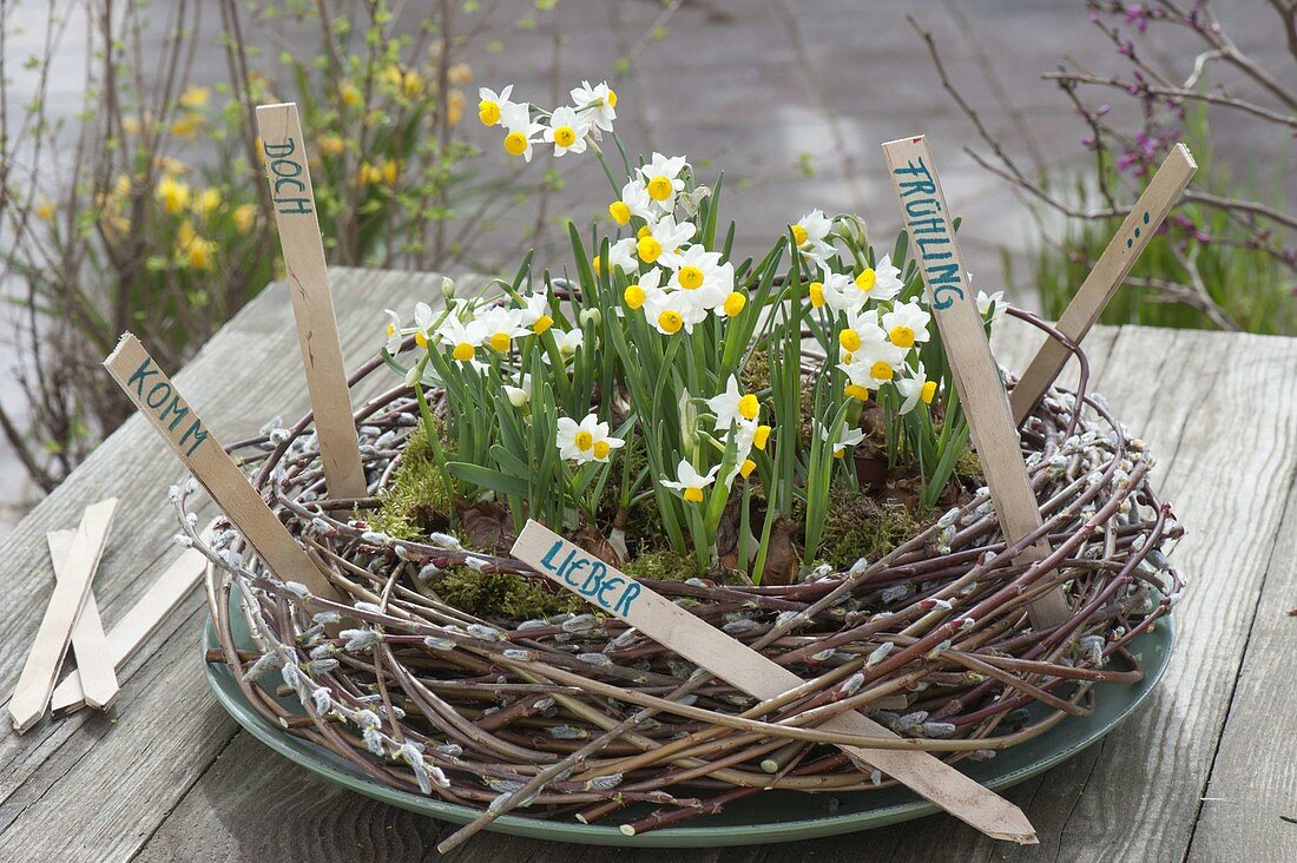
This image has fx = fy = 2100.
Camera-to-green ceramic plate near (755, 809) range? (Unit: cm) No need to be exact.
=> 88 cm
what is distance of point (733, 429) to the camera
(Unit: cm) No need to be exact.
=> 87 cm
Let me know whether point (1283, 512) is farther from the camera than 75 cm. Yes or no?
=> yes
